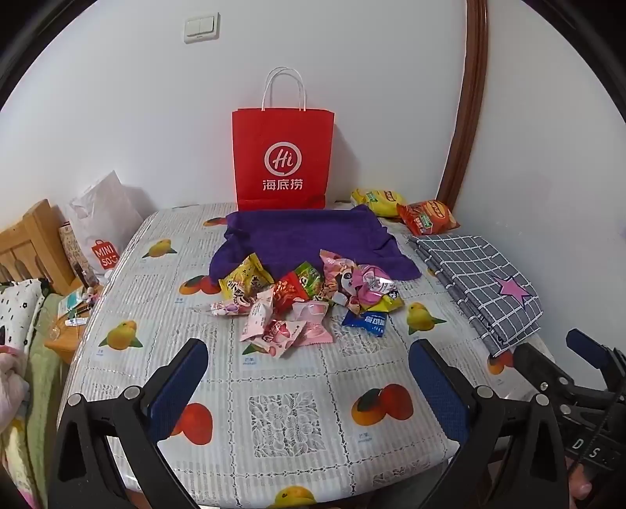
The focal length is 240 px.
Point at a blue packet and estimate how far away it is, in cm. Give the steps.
Position in the image: (370, 320)
Opposite edges: (345, 315), (385, 325)
Size in pixels = √((385 − 345)² + (325 − 315)²) = 41 px
Actual size ≈ 6.2 cm
Depth = focal length × actual size / size in pixels = 240 × 6.2 / 41 = 36.3 cm
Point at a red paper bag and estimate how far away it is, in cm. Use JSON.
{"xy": [281, 147], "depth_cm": 48.1}
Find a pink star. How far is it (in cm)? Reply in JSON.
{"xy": [511, 289], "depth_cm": 39.7}
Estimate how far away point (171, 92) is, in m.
0.40
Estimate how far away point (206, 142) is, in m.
0.53
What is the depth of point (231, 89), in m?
0.44
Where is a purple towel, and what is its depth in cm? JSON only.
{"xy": [285, 239], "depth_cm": 51.0}
